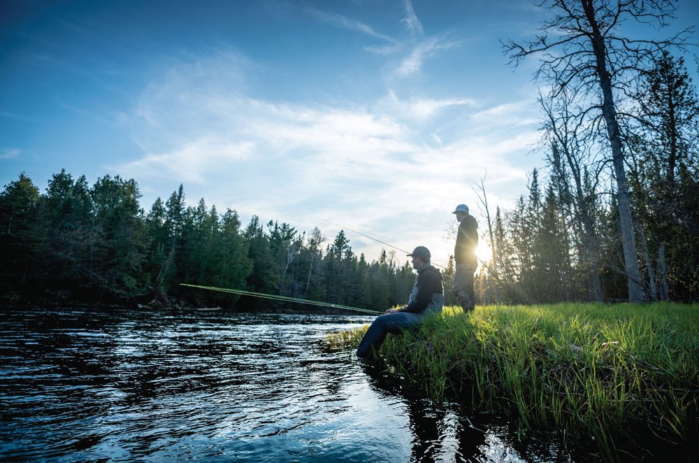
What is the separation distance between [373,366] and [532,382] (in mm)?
3270

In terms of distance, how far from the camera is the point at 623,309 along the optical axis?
299 inches

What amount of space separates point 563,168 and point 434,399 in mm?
17938

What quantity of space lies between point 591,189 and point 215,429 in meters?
14.7

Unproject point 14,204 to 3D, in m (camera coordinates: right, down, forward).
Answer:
(-36.92, -2.96, 35.09)

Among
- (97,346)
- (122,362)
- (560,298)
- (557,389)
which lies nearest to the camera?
(557,389)

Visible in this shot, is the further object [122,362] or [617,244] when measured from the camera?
[617,244]

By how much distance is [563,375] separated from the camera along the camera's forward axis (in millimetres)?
3281

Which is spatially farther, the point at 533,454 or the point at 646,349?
the point at 646,349

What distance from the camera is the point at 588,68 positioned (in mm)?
12023

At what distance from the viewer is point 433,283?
6117 millimetres

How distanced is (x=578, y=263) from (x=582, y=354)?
1513cm

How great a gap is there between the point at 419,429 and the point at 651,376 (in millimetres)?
2127

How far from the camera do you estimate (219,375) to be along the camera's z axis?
4762 millimetres

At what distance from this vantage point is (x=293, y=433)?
2.69m

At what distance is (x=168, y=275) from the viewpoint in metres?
47.1

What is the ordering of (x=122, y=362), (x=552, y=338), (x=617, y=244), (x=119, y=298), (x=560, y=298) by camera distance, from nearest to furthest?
1. (x=552, y=338)
2. (x=122, y=362)
3. (x=617, y=244)
4. (x=560, y=298)
5. (x=119, y=298)

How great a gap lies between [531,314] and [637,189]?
6.39 m

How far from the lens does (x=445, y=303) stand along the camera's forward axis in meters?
31.5

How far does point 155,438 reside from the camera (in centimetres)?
249

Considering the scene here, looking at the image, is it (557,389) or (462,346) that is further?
(462,346)

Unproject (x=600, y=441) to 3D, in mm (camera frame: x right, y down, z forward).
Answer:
(1893, 1583, 2400)

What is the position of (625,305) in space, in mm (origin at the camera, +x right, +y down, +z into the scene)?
(7932, 2116, 9141)
